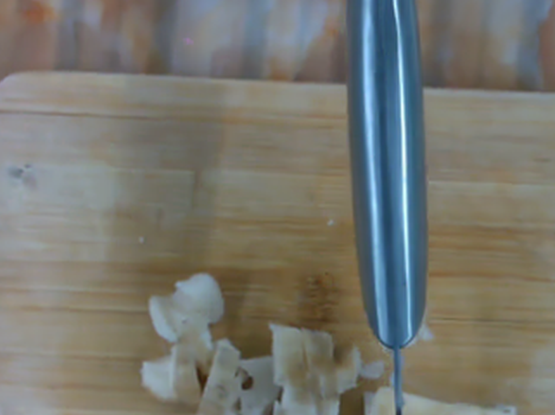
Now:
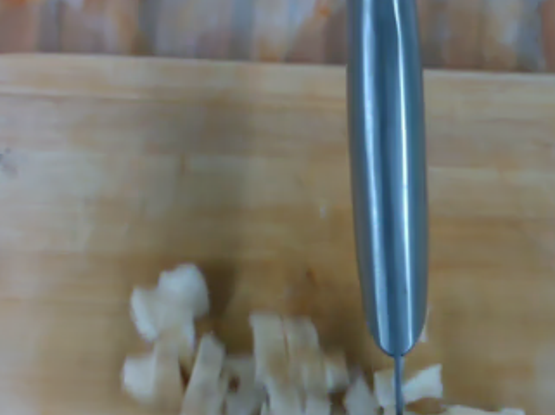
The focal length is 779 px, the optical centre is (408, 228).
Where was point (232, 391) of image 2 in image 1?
[246, 391]
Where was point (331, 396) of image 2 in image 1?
[340, 396]
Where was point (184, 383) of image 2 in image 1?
[201, 384]
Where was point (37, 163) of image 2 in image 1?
[58, 177]
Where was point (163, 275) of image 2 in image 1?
[179, 284]
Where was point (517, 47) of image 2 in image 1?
[517, 67]
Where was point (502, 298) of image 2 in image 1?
[501, 304]
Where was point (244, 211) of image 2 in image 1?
[257, 223]
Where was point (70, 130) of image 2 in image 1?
[89, 145]
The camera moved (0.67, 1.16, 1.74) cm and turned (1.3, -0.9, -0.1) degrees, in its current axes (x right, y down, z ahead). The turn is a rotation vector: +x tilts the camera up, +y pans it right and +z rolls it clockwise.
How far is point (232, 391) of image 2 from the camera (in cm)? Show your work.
In image 1: (246, 391)
Lens distortion: small
Without the rotation = (246, 391) rotated by (-1.3, 0.9, 0.1) degrees = (258, 409)
Shift in x = 258 - 232 = 26 px
Pixels from centre = 258 - 408 = -150 px
Depth = (focal length * move right - pixels from centre * move ahead) / shift = (779 * 0.67 - (-150) * 1.74) / 26 = (521.93 - (-261)) / 26 = 782.93 / 26 = 30.1 cm
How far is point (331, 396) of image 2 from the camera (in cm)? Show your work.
In image 1: (340, 396)
Lens distortion: small
Without the rotation = (340, 396) rotated by (-1.3, 0.9, 0.1) degrees = (352, 414)
Shift in x = 352 - 331 = 21 px
Pixels from centre = 352 - 408 = -56 px
Depth = (focal length * move right - pixels from centre * move ahead) / shift = (779 * 0.67 - (-56) * 1.74) / 21 = (521.93 - (-97.44)) / 21 = 619.37 / 21 = 29.5 cm
